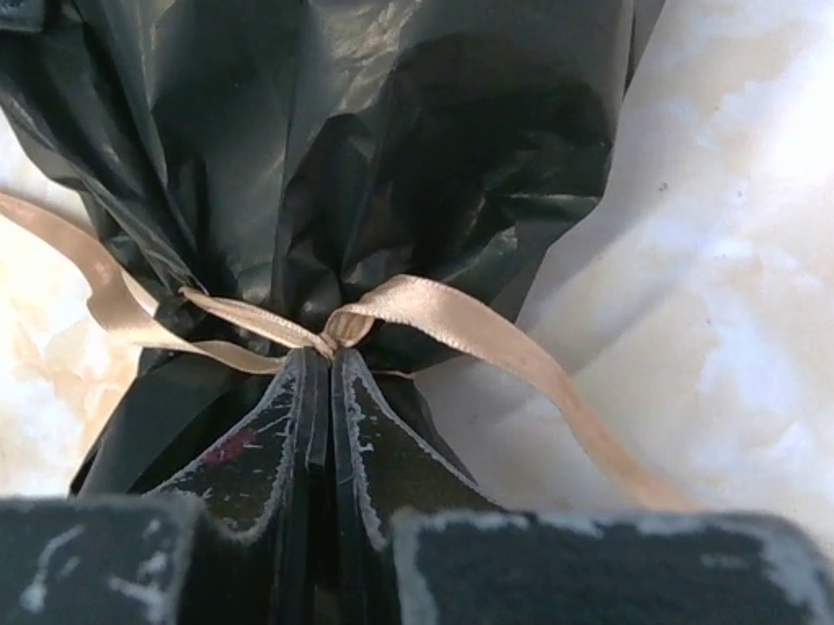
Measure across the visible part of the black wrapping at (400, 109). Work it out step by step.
True span ≈ 14.6 cm
Edges: (4, 109), (617, 109)
Span in the image = 617 − 4 = 613 px
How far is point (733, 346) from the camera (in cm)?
16.0
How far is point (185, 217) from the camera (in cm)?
16.4
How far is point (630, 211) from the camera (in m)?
0.173
